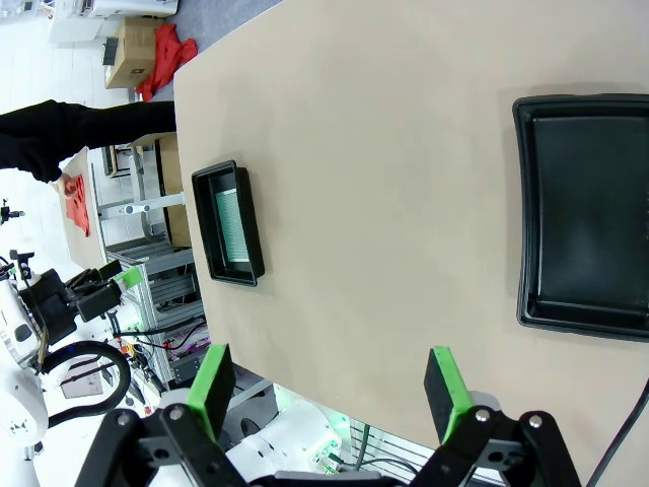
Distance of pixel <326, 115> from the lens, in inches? about 15.9 inches
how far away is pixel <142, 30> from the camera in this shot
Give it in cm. about 203.4 centimeters
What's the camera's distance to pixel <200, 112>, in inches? about 22.8 inches
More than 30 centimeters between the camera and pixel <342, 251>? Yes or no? yes
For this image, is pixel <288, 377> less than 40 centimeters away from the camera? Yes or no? no
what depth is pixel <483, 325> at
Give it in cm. about 33.7 centimeters
